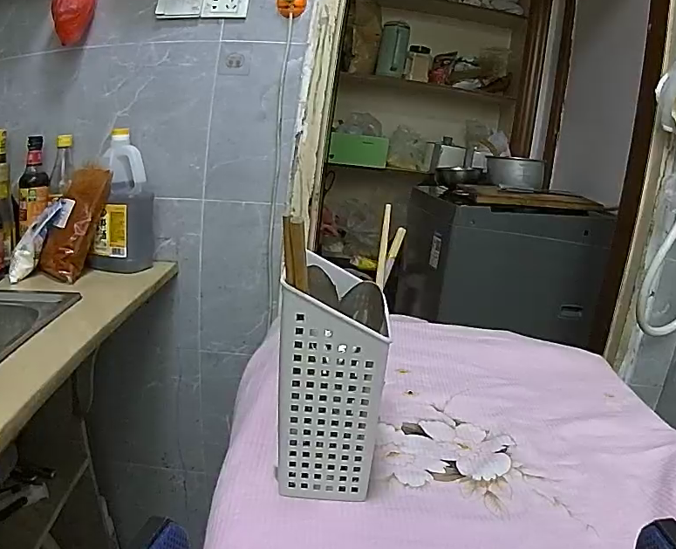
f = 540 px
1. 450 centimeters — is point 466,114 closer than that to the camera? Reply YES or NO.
YES.
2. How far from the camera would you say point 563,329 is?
I'd estimate 143 centimeters.
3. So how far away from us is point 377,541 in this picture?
Maybe 34 centimeters.
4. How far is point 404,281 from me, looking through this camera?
Approximately 183 centimeters.
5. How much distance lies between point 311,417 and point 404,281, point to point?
It's about 149 centimeters.
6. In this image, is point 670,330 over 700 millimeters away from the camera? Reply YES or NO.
YES.
